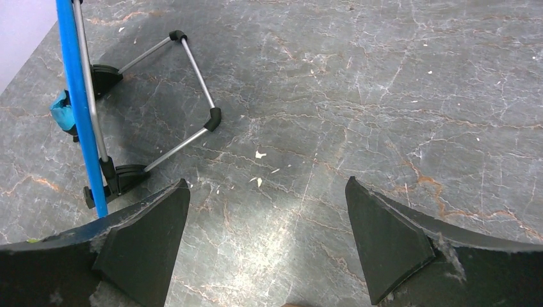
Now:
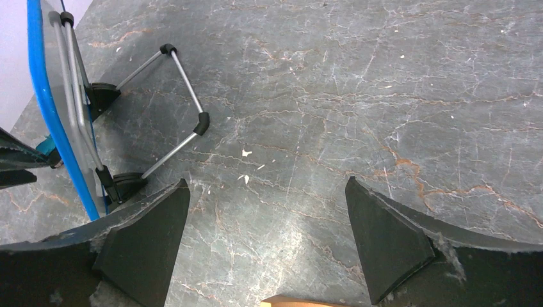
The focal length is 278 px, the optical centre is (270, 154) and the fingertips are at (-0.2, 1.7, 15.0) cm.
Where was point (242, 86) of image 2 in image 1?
[258, 83]
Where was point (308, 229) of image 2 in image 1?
[323, 239]
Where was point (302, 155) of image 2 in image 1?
[320, 163]
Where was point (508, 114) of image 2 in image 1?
[534, 142]
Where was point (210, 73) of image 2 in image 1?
[224, 66]
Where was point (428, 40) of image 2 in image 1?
[457, 58]
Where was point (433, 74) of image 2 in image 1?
[461, 94]
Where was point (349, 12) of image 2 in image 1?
[377, 19]
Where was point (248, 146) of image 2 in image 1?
[263, 147]
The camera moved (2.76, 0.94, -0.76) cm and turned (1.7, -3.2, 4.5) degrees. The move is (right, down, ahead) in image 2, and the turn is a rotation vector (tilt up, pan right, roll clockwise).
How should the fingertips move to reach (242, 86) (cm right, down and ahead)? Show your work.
Match in image 1: (258, 83)
Lens distortion: small
With the camera's turn undone = (258, 83) rotated by (-1.7, 3.2, -4.5) degrees = (268, 92)
Parallax in x = 268 - 242 = 26 px
Pixels from centre = 268 - 270 = -2 px
Depth = (focal length * move right - pixels from centre * move ahead) / parallax = (278 * 2.76 - (-2) * (-0.76)) / 26 = (767.28 - 1.52) / 26 = 765.76 / 26 = 29.5 cm
Right of the camera = (x - centre x) * depth / focal length = (242 - 270) * 29.5 / 278 = -3.0 cm
Down from the camera = (y - centre y) * depth / focal length = (86 - 154) * 29.5 / 278 = -7.2 cm
Offset = (right, down, depth) - fingertips = (-3.0, -7.2, 29.5) - (-0.2, 1.7, 15.0) = (-2.8, -8.9, 14.5) cm
Between the fingers? no
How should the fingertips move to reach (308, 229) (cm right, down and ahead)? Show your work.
Match in image 1: (323, 239)
Lens distortion: small
With the camera's turn undone = (323, 239) rotated by (-1.7, 3.2, -4.5) degrees = (347, 244)
Parallax in x = 347 - 308 = 39 px
Pixels from centre = 347 - 270 = 77 px
Depth = (focal length * move right - pixels from centre * move ahead) / parallax = (278 * 2.76 - 77 * (-0.76)) / 39 = (767.28 - (-58.52)) / 39 = 825.8 / 39 = 21.2 cm
Right of the camera = (x - centre x) * depth / focal length = (308 - 270) * 21.2 / 278 = 2.9 cm
Down from the camera = (y - centre y) * depth / focal length = (229 - 154) * 21.2 / 278 = 5.7 cm
Offset = (right, down, depth) - fingertips = (2.9, 5.7, 21.2) - (-0.2, 1.7, 15.0) = (3.1, 4.0, 6.2) cm
Between the fingers? no
